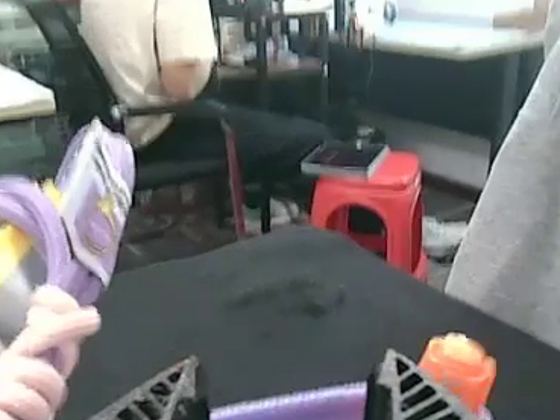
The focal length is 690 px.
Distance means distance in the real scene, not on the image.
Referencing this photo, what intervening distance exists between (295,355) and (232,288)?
0.112 m

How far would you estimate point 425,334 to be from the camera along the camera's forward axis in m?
0.527

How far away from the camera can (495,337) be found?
0.523 metres

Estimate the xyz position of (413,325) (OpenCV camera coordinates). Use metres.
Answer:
(0.105, 0.091, 0.538)

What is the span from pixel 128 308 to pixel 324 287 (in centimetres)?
16.9

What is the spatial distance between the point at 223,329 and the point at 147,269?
0.128 m

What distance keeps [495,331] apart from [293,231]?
0.780 feet

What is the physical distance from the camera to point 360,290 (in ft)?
1.929

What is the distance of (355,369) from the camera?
0.490m

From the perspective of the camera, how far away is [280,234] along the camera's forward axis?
691mm

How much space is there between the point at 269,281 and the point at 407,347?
0.147 meters

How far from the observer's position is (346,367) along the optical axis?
492mm

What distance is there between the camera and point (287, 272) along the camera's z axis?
62.2 cm

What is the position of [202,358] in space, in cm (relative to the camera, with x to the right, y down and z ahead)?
(-5.8, 11.1, 50.6)

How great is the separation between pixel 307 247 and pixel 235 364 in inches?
7.44

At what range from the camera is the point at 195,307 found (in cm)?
57.3

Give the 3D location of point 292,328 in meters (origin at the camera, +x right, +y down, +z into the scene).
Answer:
(0.010, 0.094, 0.540)

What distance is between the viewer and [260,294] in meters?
0.587
